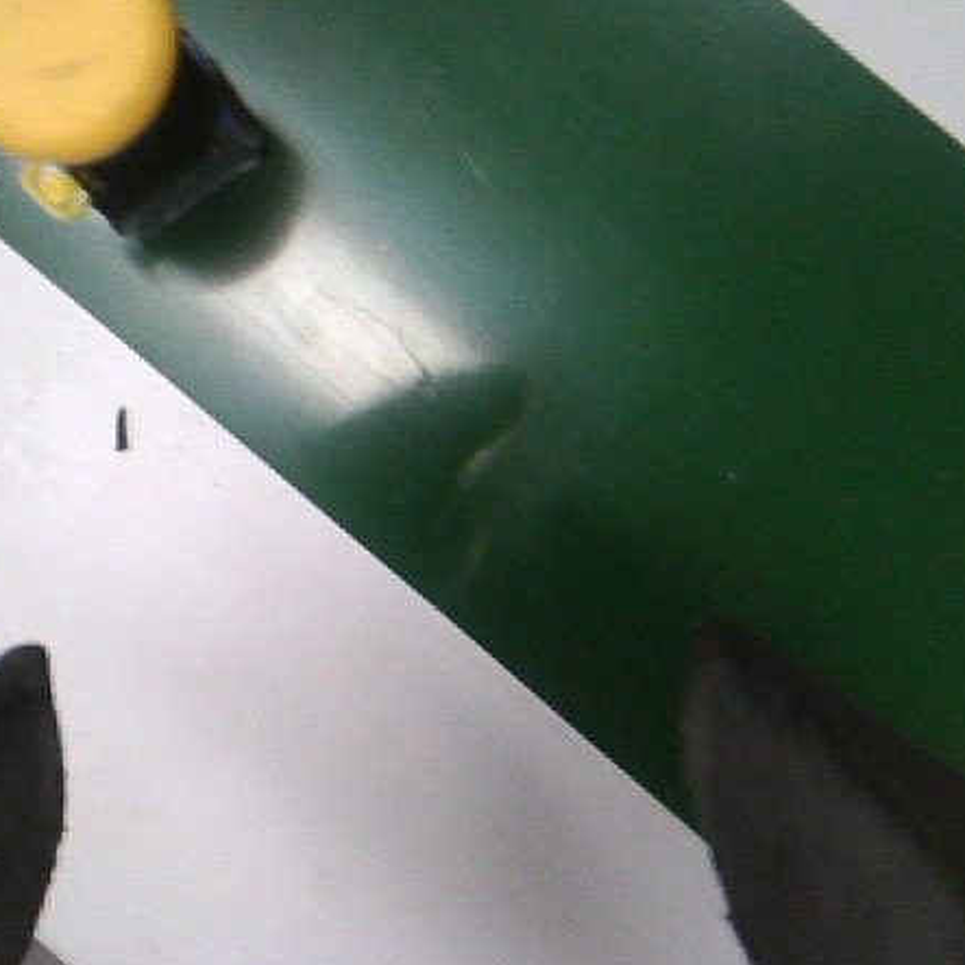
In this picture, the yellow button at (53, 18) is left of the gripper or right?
I'd say left.
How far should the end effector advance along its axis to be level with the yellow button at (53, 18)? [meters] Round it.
Approximately 0.05 m.
